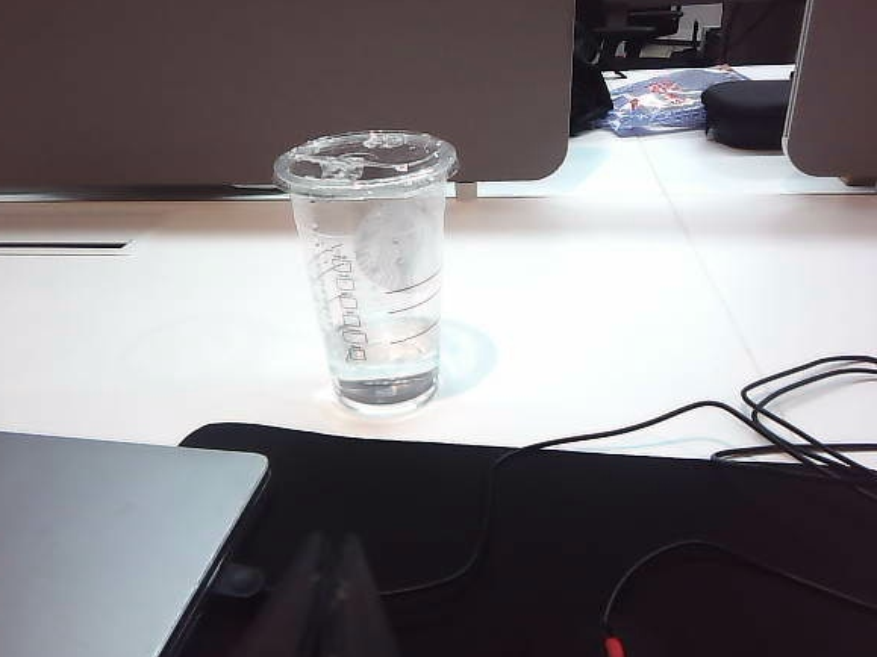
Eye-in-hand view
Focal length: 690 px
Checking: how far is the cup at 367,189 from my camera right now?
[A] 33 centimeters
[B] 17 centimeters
A
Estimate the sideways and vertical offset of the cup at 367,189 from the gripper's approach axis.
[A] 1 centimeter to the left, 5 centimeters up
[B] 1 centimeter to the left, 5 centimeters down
B
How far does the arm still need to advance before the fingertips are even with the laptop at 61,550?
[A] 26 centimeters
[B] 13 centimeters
B
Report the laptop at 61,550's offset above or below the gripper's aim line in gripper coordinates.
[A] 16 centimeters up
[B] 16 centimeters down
B
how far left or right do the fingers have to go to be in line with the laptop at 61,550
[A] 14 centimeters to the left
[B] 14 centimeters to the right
A
